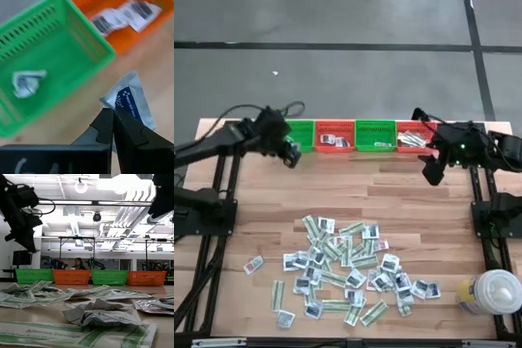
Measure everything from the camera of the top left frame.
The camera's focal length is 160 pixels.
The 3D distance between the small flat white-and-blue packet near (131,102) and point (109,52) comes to 0.096m.
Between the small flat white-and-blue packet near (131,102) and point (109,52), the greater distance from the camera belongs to point (109,52).
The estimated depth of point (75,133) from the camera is 0.217m.
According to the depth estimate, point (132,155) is 0.064m from the camera.
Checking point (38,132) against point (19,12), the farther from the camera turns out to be point (19,12).
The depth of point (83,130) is 0.218m.
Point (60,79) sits 0.232m from the camera.
